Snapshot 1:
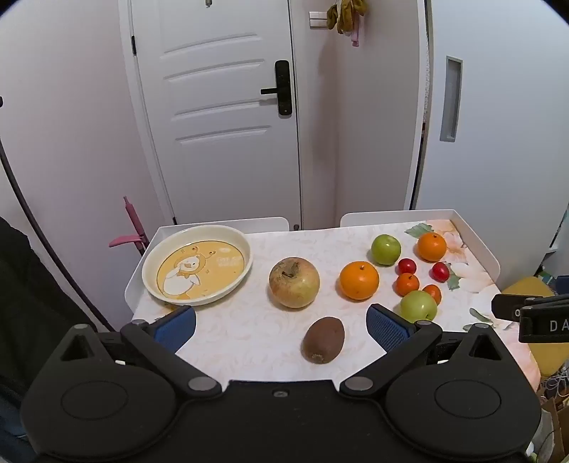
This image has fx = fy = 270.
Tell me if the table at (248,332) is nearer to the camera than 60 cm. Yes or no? yes
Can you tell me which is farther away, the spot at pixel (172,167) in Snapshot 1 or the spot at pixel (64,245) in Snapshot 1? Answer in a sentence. The spot at pixel (172,167) in Snapshot 1 sits farther back.
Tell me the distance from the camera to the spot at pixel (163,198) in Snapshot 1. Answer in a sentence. It's about 141.5 cm away.
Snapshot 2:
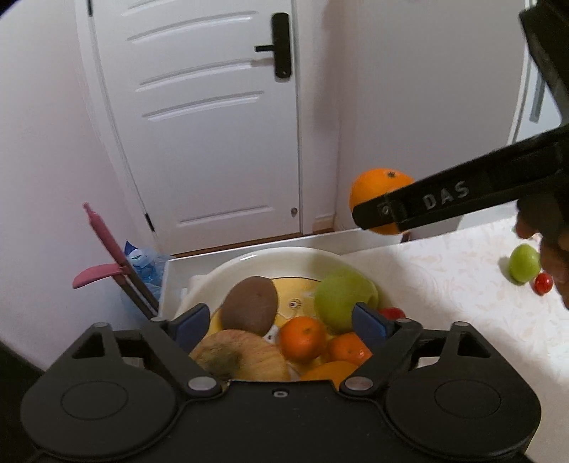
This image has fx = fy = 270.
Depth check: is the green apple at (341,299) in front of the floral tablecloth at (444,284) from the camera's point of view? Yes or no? yes
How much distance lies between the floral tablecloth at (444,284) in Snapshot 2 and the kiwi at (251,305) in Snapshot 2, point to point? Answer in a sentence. I'd say 22.0 cm.
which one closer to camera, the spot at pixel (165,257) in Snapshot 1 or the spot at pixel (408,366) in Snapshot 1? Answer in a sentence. It's the spot at pixel (408,366) in Snapshot 1.
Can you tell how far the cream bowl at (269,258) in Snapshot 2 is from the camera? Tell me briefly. Around 26.8 cm.
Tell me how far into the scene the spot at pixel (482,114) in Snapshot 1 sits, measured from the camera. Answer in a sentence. The depth is 43.2 cm.
